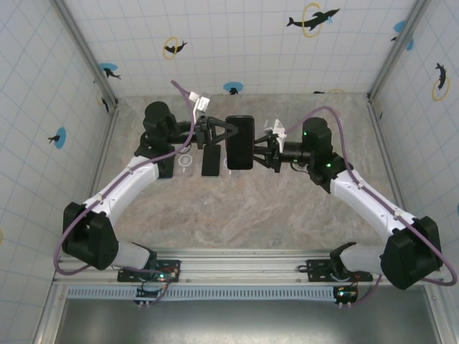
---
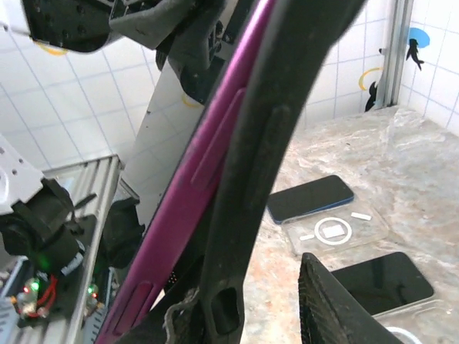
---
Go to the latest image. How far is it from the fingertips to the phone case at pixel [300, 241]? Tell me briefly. Around 382 millimeters, I'd say.
